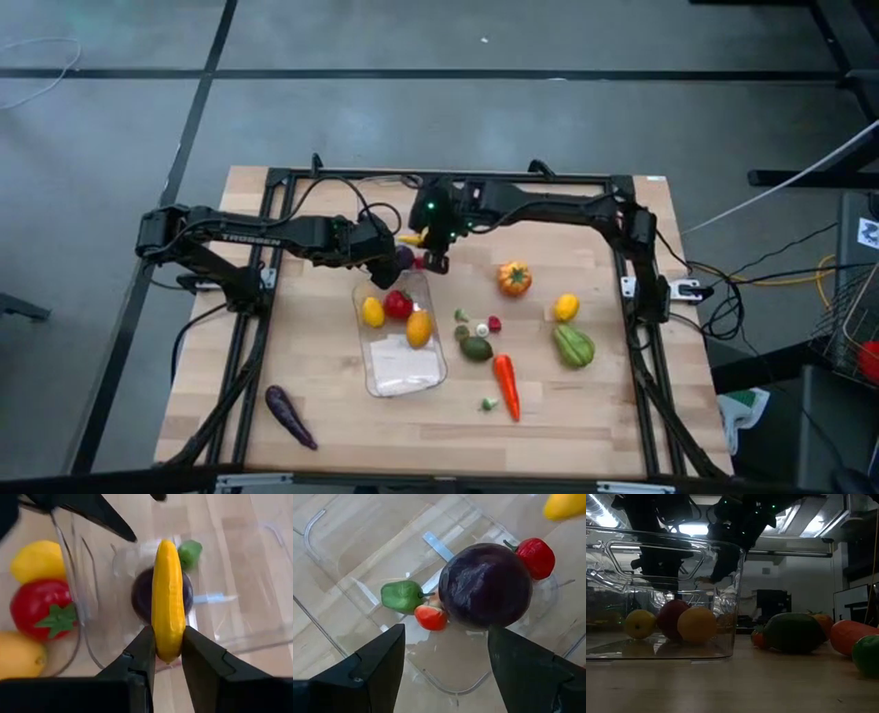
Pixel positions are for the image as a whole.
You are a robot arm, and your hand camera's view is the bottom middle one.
Q1. For this image, determine the depth of the small green pepper at x=402, y=596. I need it in centimeters.
A1. 19.5 cm

Q2. Sideways adjustment for the small green pepper at x=402, y=596 (centimeters)?
A2. Left: 3.0 cm

